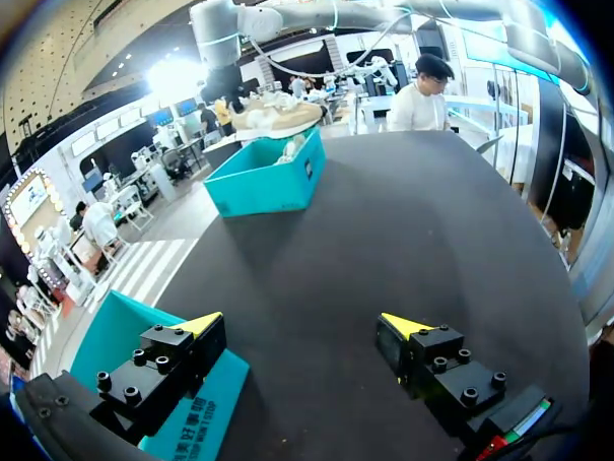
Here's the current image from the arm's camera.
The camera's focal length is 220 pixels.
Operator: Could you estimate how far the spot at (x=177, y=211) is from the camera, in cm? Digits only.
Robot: 309.1
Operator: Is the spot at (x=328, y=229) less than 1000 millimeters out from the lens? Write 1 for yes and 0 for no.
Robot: 1
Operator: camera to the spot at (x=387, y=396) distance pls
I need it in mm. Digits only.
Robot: 200
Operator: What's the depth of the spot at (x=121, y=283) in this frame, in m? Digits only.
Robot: 1.938
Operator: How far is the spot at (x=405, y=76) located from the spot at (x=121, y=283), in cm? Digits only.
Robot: 519.8
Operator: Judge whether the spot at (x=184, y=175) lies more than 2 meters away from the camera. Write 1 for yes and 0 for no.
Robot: 1
